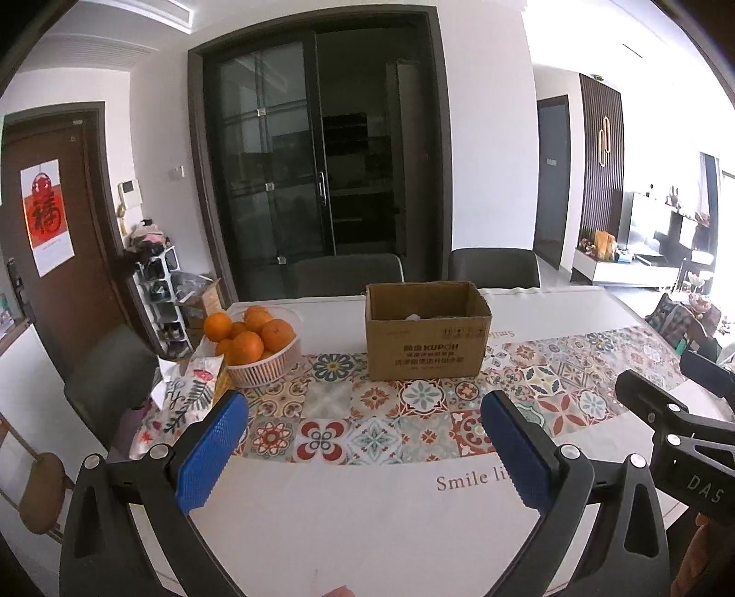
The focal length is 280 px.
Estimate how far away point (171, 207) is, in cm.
151.6
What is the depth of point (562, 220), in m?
2.65
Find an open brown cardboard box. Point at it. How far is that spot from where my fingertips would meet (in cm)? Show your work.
Where the fingertips would meet: pixel (363, 385), depth ≈ 13.1 cm
Open brown cardboard box: pixel (425, 342), depth ≈ 51.0 cm
Forward = object depth − fingertip depth = 51.0 − 13.1 = 37.9 cm
Right of the fingertips ≈ 11.3 cm
Down from the fingertips ≈ 2.1 cm
Straight-line distance = √(forward² + right² + down²) = √(37.9² + 11.3² + 2.1²) = 39.6 cm
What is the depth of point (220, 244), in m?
1.71
